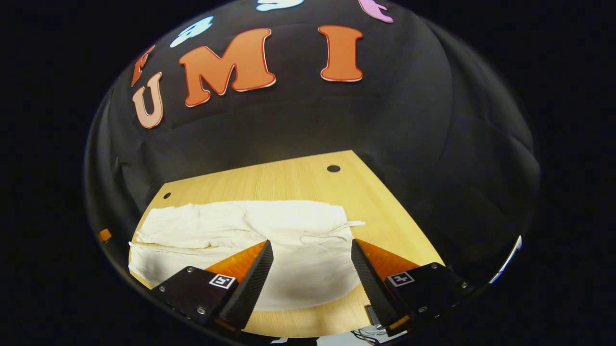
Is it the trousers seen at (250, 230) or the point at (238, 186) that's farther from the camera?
the point at (238, 186)
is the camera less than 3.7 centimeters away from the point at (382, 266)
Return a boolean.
false
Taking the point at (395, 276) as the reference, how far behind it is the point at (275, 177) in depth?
53.9 centimeters
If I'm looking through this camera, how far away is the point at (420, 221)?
63.9 centimeters
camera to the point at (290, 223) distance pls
40.1 centimeters
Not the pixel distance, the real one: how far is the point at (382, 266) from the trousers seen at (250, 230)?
36.6 centimeters
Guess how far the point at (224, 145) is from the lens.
54.9 centimeters
